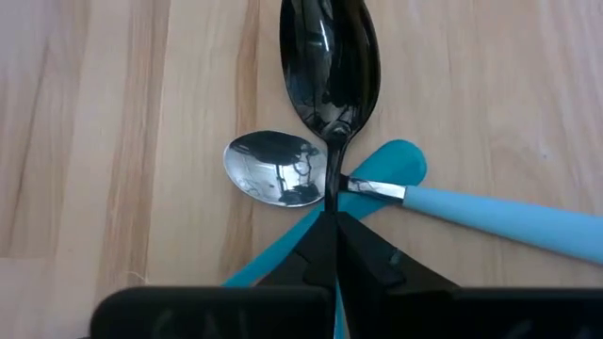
For the black spoon located at [328, 57], what's the left/right correction for the gripper? Answer in centimetres.
Answer:
0.1 centimetres left
To aim straight at the black spoon located at [328, 57], how far up or down in the gripper frame should the gripper travel?
[A] 5.5 centimetres up [B] 5.5 centimetres down
Answer:
A
